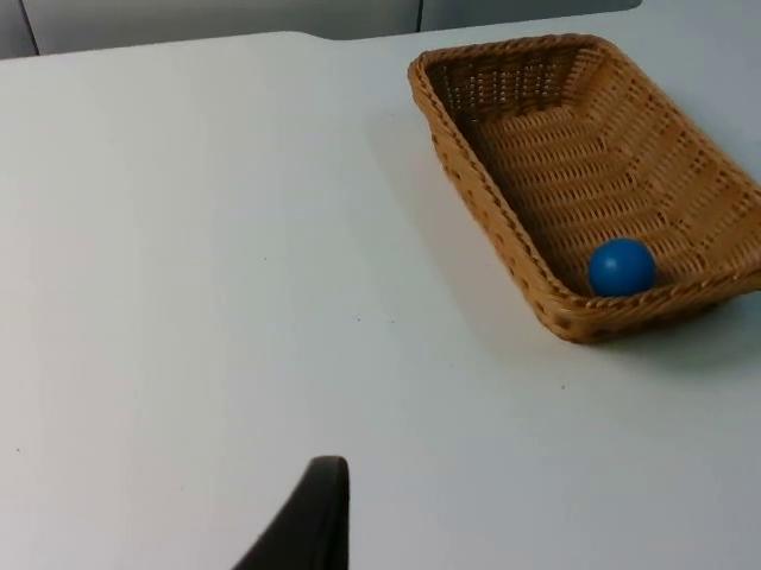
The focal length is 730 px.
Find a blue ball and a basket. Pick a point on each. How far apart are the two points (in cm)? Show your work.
Blue ball: at (622, 266), depth: about 49.5 cm
Basket: at (564, 149), depth: about 63.5 cm
Offset in the image plane: about 10.8 cm
Depth offset = 63.5 - 49.5 = 14.0 cm
Distance = sqrt(offset in the image plane^2 + depth offset^2) = sqrt(10.8^2 + 14.0^2) = 17.7 cm
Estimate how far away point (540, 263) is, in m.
0.467
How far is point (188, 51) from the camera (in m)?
0.721
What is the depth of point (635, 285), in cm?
49.6
